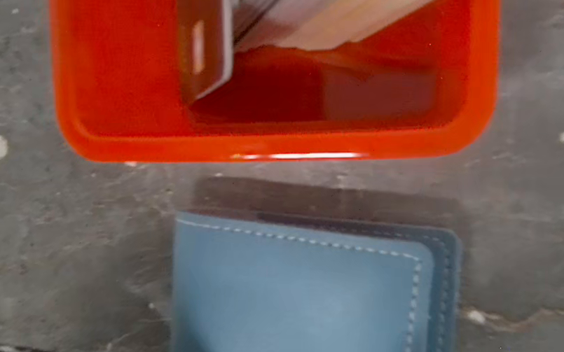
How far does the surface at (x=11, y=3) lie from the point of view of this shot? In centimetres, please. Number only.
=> 17.0
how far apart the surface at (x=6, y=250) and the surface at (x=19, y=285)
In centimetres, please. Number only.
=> 1.2
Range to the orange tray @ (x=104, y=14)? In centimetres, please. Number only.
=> 12.3
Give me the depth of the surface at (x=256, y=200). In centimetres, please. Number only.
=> 14.4
